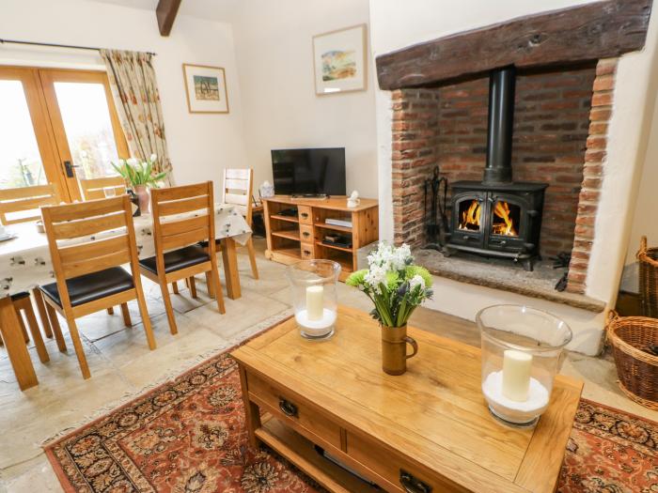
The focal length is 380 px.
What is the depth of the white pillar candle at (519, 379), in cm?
101.8
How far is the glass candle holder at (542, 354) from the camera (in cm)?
106.2
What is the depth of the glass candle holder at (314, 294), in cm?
152.1
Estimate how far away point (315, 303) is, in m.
1.476
